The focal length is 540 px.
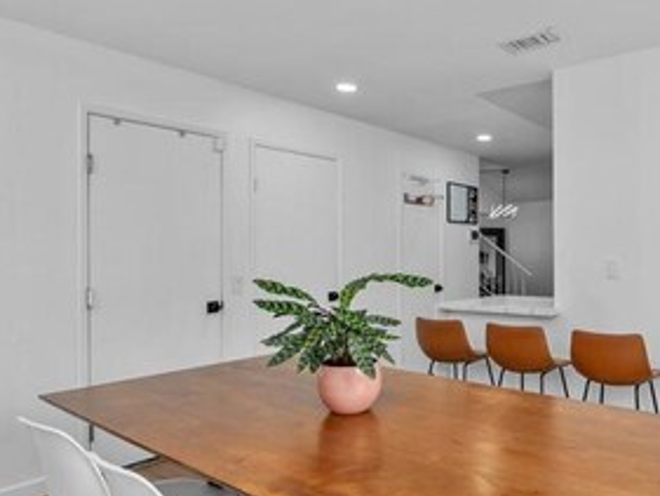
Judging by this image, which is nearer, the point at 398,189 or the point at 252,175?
the point at 252,175

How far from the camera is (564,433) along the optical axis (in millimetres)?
1436

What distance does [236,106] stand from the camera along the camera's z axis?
13.6 ft

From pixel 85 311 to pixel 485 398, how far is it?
97.4 inches

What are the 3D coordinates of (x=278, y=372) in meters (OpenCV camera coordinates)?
(-0.18, 0.55, 2.53)

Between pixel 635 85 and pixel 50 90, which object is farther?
pixel 50 90

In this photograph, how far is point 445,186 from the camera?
18.8 feet

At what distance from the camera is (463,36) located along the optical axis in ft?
9.39

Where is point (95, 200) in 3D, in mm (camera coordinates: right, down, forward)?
(-1216, -258, 3560)

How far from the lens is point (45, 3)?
3.05m

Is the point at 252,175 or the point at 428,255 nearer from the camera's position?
the point at 252,175

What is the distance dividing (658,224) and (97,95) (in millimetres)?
3284

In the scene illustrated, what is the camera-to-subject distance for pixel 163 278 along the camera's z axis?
379cm

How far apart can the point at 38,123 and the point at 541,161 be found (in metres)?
5.13

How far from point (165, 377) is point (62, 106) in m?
1.76

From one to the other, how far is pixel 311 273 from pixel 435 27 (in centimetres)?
231

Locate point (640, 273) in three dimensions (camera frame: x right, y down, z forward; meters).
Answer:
(1.80, 0.15, 2.77)

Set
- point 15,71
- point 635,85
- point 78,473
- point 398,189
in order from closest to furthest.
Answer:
point 78,473 → point 635,85 → point 15,71 → point 398,189

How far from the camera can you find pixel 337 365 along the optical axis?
6.12 ft

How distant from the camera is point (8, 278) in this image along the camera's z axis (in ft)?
10.9

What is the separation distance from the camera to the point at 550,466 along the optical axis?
4.04 feet

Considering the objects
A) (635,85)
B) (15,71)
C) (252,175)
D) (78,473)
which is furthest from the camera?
(252,175)

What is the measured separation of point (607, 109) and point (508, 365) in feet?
5.38
